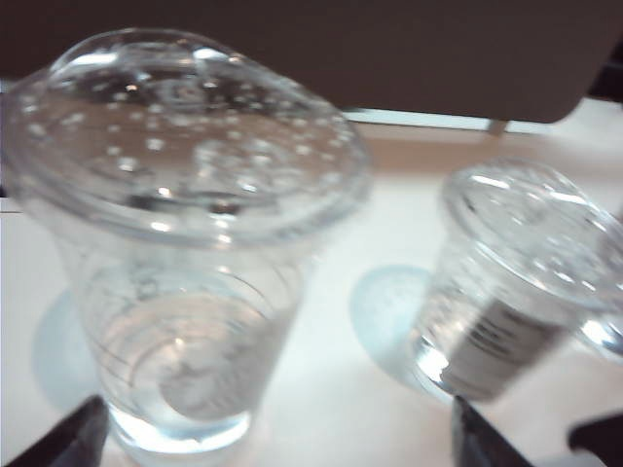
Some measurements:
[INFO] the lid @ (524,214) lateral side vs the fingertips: right
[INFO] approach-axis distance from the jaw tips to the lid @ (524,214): 11.8 cm
